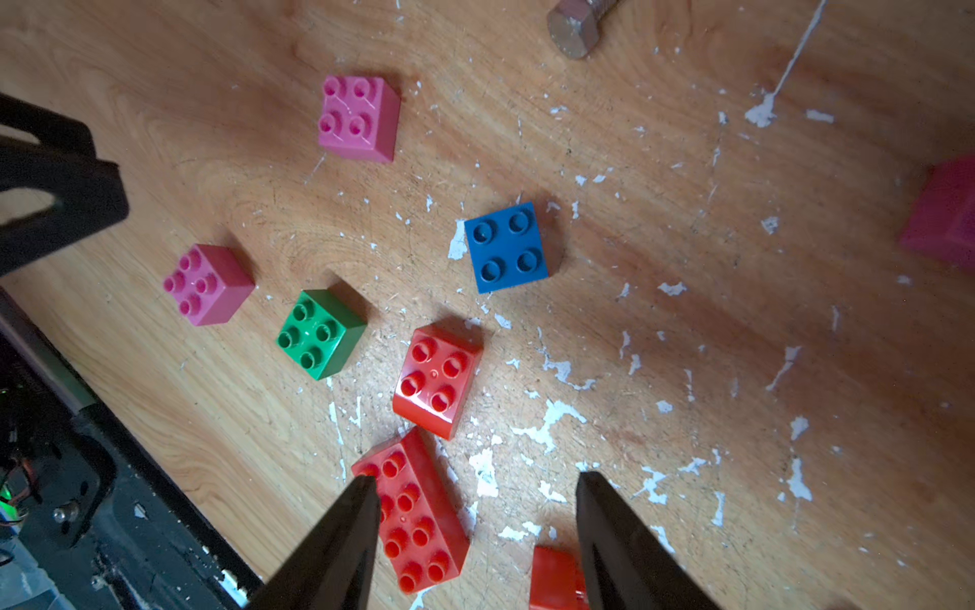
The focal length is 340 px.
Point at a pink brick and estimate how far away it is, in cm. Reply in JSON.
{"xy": [360, 113], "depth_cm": 16.6}
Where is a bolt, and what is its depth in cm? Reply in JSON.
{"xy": [566, 26], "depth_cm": 14.5}
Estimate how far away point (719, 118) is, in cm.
14.7
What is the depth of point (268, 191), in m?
0.202
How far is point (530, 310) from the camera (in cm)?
16.8
